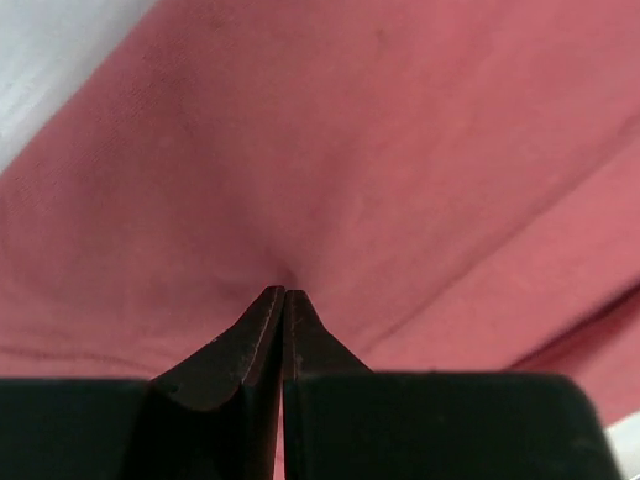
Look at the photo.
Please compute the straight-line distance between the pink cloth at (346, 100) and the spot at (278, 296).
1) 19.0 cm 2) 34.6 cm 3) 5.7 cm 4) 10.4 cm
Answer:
3) 5.7 cm
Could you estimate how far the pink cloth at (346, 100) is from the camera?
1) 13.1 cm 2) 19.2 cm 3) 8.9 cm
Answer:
1) 13.1 cm
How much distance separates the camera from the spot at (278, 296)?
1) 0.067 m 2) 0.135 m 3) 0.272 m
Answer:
2) 0.135 m
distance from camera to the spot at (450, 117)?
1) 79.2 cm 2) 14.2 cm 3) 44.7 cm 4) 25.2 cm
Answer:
2) 14.2 cm
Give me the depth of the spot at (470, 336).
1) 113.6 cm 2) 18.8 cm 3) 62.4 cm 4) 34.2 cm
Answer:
2) 18.8 cm
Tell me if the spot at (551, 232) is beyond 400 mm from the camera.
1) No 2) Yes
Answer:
1) No
